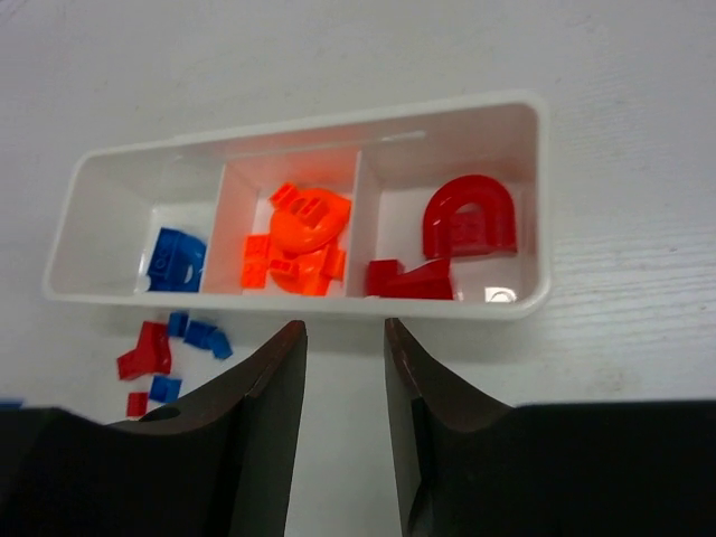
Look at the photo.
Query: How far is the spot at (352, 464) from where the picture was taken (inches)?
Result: approximately 9.1 in
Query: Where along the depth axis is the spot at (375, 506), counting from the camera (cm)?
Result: approximately 22.1 cm
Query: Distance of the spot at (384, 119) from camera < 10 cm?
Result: no
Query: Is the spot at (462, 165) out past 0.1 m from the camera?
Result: yes
